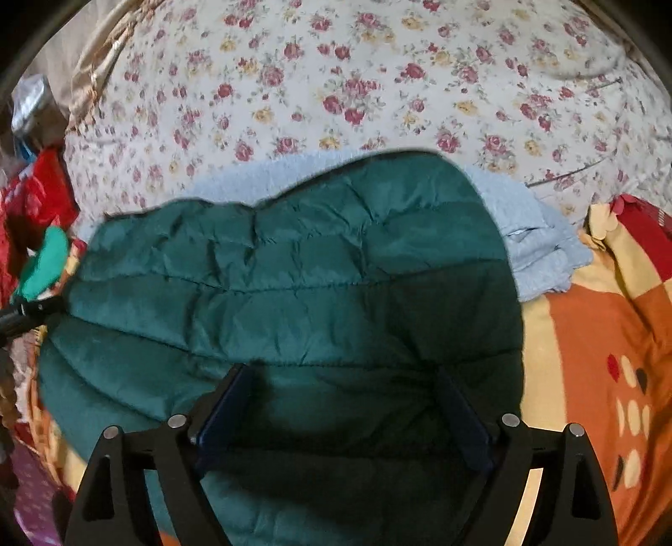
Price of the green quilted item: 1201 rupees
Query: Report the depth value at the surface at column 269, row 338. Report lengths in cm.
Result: 11.9 cm
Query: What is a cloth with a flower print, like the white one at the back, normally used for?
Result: Covering bedding or furniture
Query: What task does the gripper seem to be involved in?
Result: Handling or folding laundry
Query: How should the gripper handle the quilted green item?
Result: Grip it gently by an edge so the padded fabric doesn't snag or tear.
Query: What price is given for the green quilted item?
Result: The price given for the green quilted item is 1201 rupees.
